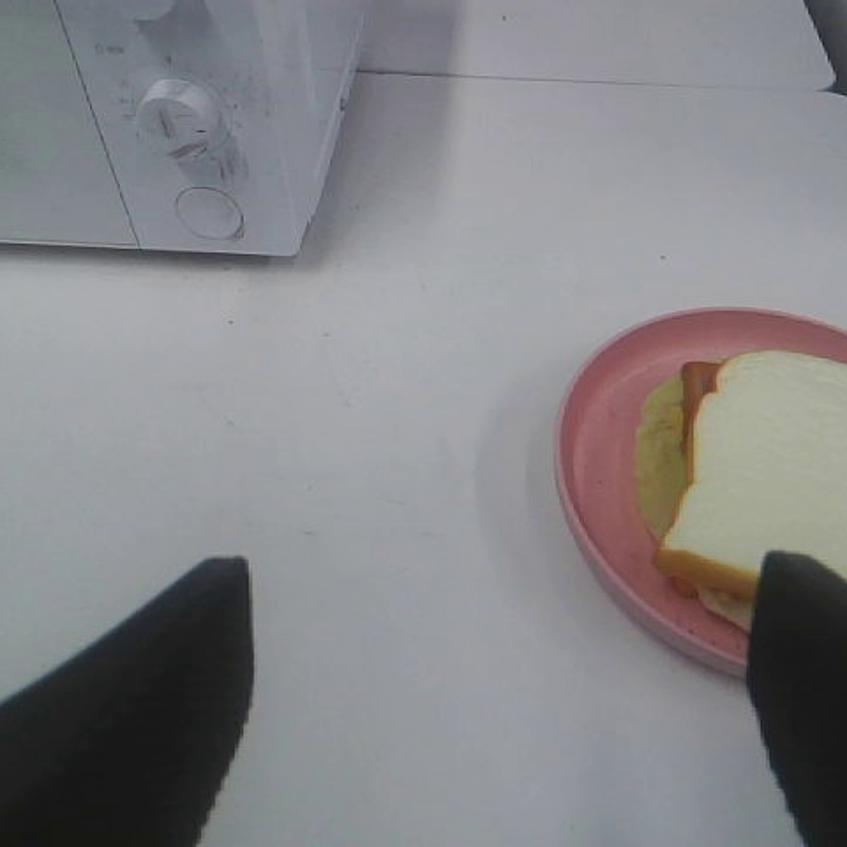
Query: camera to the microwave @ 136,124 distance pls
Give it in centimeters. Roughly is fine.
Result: Looks like 46 centimeters.
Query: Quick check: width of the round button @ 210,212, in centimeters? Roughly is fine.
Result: I'd say 4 centimeters.
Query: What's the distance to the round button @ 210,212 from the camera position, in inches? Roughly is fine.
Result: I'd say 20 inches.
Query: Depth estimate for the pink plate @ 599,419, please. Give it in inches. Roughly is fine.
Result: Depth: 18 inches.
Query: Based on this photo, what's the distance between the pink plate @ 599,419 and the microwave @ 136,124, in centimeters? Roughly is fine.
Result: ~28 centimeters
